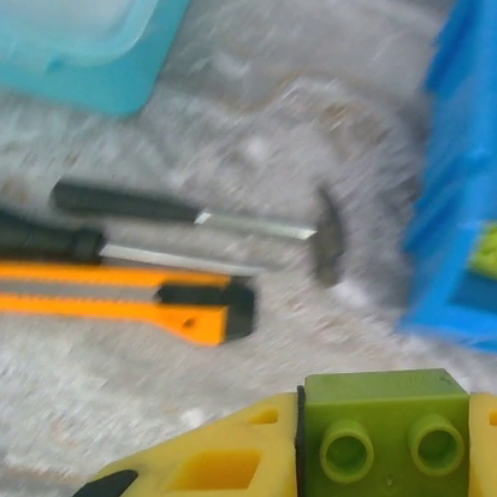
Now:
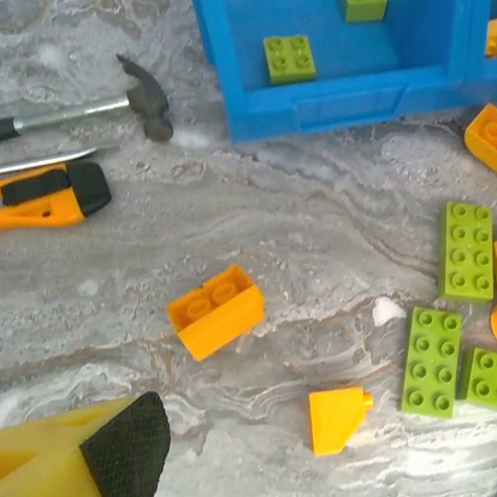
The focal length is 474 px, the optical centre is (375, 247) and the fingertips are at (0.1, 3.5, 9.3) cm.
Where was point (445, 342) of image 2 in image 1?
out of view
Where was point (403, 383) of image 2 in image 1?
out of view
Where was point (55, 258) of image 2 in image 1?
[176, 370]
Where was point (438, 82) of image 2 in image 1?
out of view
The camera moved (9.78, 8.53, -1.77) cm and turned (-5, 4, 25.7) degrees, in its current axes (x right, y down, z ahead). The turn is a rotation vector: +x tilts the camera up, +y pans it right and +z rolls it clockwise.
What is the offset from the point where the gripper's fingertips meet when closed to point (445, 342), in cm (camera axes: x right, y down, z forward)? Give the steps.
Same point in image 1: out of view, so can't triangulate
Depth by eye ≈ 28.9 cm
Right of the camera = (x − centre x) × depth / focal length = (445 − 375) × 28.9 / 474 = 4.3 cm
Down from the camera = (y − centre y) × depth / focal length = (342 − 247) × 28.9 / 474 = 5.8 cm
From the fingertips = (right, down, depth) − fingertips = (4.3, 5.8, 28.9) − (0.1, 3.5, 9.3) = (4.2, 2.3, 19.6) cm
Between the fingers? no
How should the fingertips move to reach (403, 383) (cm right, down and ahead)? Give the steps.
Same point in image 1: out of view, so can't triangulate
Depth by eye ≈ 28.1 cm
Right of the camera = (x − centre x) × depth / focal length = (403 − 375) × 28.1 / 474 = 1.7 cm
Down from the camera = (y − centre y) × depth / focal length = (383 − 247) × 28.1 / 474 = 8.1 cm
From the fingertips = (right, down, depth) − fingertips = (1.7, 8.1, 28.1) − (0.1, 3.5, 9.3) = (1.6, 4.6, 18.8) cm
Between the fingers? no
